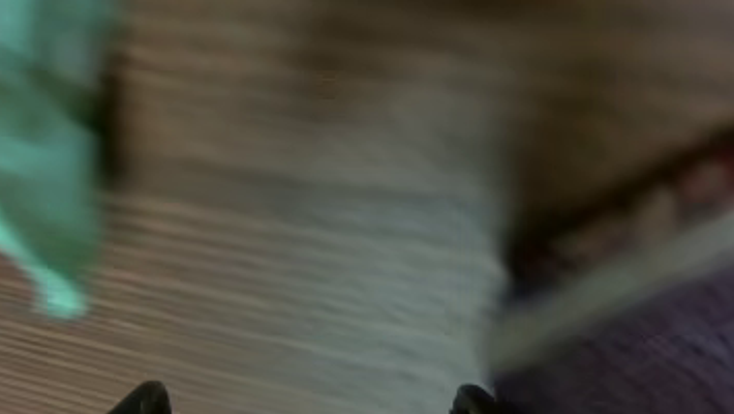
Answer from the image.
The point at <313, 135> has a depth from the camera of 12.7 cm.
The point at <211, 44> has a depth from the camera of 12.2 cm.
The point at <416, 342> has a depth from the camera of 14.4 cm.
The point at <222, 307> has a depth from the camera of 15.1 cm.
